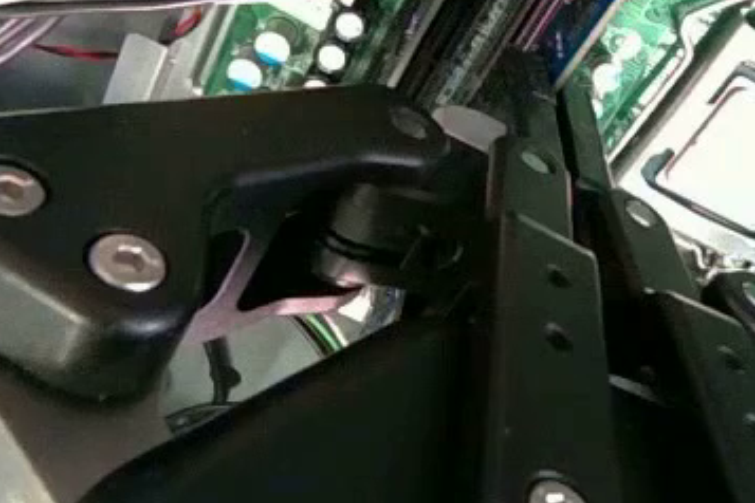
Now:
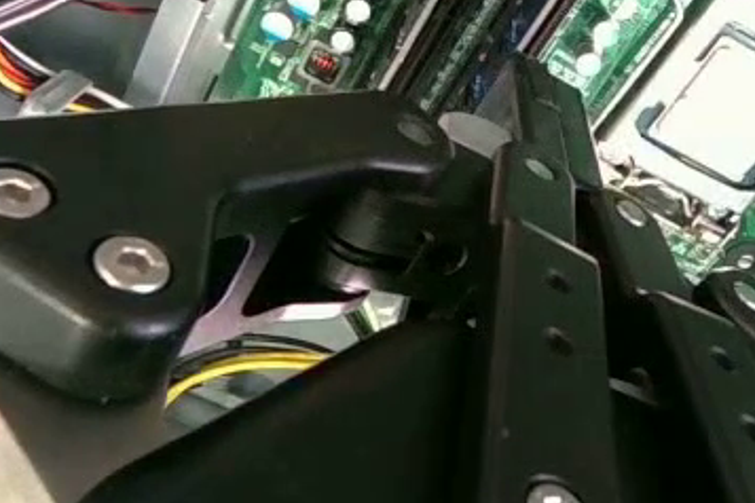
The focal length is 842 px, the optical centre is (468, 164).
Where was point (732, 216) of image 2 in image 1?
[750, 267]
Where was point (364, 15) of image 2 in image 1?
[339, 63]
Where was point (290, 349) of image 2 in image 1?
hidden
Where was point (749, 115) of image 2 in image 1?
out of view
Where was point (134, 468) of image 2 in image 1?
on the gripper
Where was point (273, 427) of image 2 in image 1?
on the gripper
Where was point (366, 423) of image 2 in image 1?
on the gripper
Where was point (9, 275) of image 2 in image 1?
on the gripper
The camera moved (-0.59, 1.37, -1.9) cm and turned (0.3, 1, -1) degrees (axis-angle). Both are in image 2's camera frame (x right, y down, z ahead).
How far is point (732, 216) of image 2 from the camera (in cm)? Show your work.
Same point in image 1: (750, 267)
Lens distortion: small
Without the rotation = (750, 267) rotated by (-0.3, -1, 1) degrees = (732, 276)
Disparity in y = 276 − 216 = 60 px
Pixels from centre = 276 − 164 = 112 px
Depth = (focal length × move down − pixels from centre × move ahead) / disparity = (842 × 1.37 − 112 × (-1.9)) / 60 = (1153.54 − (-212.8)) / 60 = 1366.34 / 60 = 22.8 cm
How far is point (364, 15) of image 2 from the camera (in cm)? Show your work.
Same point in image 1: (339, 63)
Lens distortion: small
Without the rotation = (339, 63) rotated by (-0.3, -1, 1) degrees = (326, 65)
Disparity in y = 65 − 15 = 50 px
Pixels from centre = 65 − 164 = -99 px
Depth = (focal length × move down − pixels from centre × move ahead) / disparity = (842 × 1.37 − (-99) × (-1.9)) / 50 = (1153.54 − 188.1) / 50 = 965.44 / 50 = 19.3 cm
